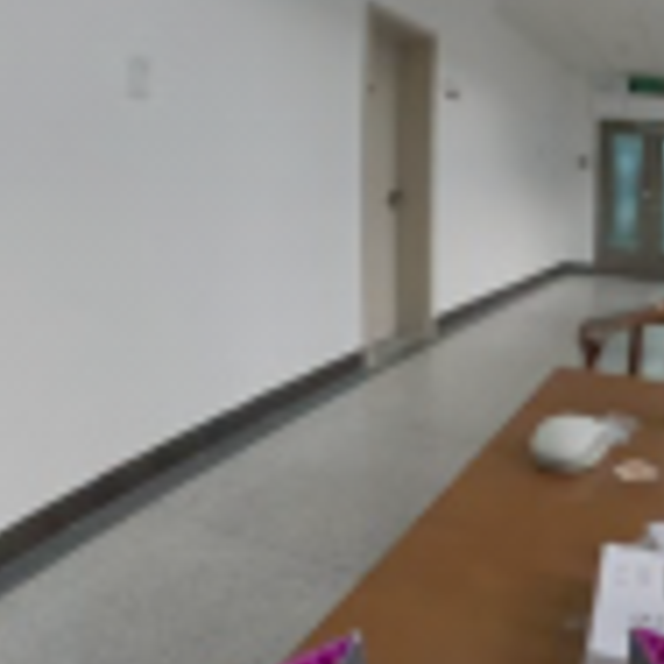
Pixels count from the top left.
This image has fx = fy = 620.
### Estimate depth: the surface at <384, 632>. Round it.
About 0.3 m.

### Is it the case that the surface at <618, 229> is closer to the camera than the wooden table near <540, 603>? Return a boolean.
false

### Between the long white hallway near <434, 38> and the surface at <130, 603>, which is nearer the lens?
It's the surface at <130, 603>.

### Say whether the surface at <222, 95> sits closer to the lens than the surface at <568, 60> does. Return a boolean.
true

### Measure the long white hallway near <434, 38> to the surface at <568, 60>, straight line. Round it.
Just about 3.4 m.

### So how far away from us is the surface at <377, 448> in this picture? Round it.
About 2.4 m.

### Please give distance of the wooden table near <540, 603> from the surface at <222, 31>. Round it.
Straight line: 2.6 m.

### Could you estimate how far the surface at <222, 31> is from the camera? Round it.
2.4 m or so.

